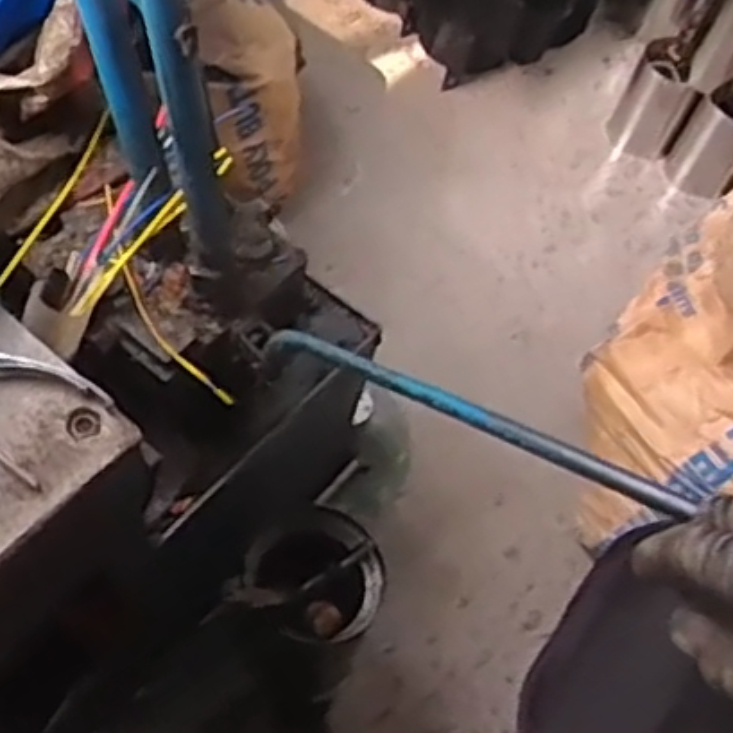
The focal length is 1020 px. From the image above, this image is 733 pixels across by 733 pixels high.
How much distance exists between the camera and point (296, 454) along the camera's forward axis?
42.90 inches

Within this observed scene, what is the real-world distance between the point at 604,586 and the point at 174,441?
1.074 feet

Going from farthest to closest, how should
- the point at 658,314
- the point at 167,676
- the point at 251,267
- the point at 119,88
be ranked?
the point at 658,314 > the point at 167,676 > the point at 251,267 > the point at 119,88

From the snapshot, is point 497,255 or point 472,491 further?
point 497,255

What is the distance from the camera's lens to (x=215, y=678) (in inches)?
36.38

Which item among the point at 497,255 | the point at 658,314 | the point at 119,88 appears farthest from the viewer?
the point at 497,255

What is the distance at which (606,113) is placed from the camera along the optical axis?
4.766 feet

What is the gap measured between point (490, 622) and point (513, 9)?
0.802 metres

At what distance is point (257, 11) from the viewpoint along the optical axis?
1.176 metres

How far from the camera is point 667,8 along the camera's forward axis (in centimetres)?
154.7

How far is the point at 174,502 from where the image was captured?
75.3 centimetres

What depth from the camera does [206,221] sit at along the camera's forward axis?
2.229 ft

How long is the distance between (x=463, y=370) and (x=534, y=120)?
1.232ft

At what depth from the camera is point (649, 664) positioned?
519 mm

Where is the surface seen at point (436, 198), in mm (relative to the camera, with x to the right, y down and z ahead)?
(87, -221, 1361)

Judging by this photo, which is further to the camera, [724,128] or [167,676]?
[724,128]

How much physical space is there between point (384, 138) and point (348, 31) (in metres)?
0.226

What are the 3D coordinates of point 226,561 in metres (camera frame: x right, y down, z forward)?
(-0.136, 0.187, 0.972)

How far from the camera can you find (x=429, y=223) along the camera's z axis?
4.397 feet

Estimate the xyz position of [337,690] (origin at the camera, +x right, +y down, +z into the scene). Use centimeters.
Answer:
(-3.0, 30.3, 96.2)

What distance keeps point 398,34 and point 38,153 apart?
85.9 centimetres

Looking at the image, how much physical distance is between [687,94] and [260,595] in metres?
0.884
